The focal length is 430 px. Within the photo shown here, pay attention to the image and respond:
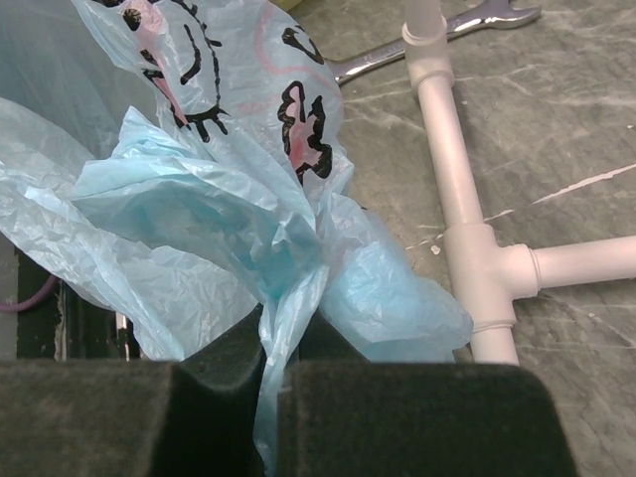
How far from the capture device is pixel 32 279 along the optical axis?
16.17 inches

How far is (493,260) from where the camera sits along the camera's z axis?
275 millimetres

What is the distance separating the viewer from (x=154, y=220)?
8.8 centimetres

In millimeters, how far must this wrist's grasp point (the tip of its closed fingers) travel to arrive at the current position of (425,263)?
189

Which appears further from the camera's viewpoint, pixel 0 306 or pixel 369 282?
pixel 0 306

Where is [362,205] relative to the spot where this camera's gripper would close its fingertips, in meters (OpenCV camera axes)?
(0.044, -0.045, 0.196)

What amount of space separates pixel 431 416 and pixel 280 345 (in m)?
0.06

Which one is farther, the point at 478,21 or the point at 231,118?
the point at 478,21

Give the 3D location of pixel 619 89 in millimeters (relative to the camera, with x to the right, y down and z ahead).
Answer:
(223, -110, 320)

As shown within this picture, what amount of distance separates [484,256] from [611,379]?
103 millimetres

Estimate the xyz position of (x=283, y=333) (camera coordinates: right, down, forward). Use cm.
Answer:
(-0.7, 2.0, 9.2)

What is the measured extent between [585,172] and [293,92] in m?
0.25

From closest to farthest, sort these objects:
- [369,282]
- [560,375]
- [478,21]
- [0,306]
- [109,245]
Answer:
[369,282]
[109,245]
[560,375]
[478,21]
[0,306]

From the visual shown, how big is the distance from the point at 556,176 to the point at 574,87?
0.08 meters

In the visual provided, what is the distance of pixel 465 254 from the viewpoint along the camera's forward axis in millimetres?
282

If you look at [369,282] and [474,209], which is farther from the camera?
[474,209]

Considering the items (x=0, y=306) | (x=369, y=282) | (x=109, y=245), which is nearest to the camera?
(x=369, y=282)

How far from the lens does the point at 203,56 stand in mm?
137

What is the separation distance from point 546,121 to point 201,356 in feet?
1.09

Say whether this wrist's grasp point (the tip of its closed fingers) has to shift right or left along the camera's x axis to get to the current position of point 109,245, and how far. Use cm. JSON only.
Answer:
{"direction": "left", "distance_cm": 6.7}

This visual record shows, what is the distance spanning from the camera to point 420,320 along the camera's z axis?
0.429 feet

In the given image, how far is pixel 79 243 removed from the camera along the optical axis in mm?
156

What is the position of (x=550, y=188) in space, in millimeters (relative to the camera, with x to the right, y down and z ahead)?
(166, -36, 310)

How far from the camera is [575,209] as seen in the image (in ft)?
0.98

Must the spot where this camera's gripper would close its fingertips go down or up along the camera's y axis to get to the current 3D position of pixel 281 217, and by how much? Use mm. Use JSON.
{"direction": "up", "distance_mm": 22}

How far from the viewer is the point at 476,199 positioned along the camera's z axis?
300 mm

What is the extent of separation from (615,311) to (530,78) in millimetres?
188
